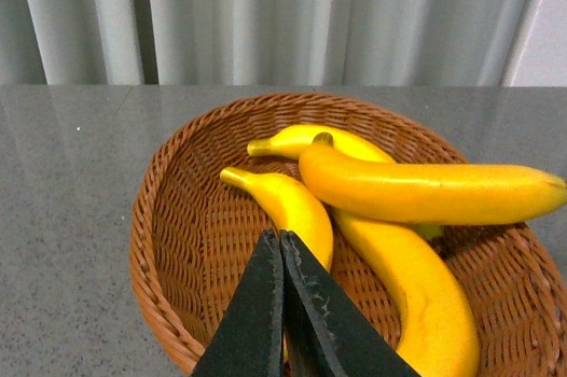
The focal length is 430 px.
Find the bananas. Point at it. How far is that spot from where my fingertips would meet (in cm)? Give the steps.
Where the fingertips would meet: pixel (262, 240), depth ≈ 10.0 cm
Bananas: pixel (423, 194), depth ≈ 28.6 cm
Ahead = object depth - fingertip depth = 28.6 - 10.0 = 18.6 cm
Right of the fingertips ≈ 12.2 cm
Down from the fingertips ≈ 1.1 cm
Distance = √(ahead² + right² + down²) = √(18.6² + 12.2² + 1.1²) = 22.3 cm
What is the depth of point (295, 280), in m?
0.079
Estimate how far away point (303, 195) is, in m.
0.337
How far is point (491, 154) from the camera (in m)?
0.476
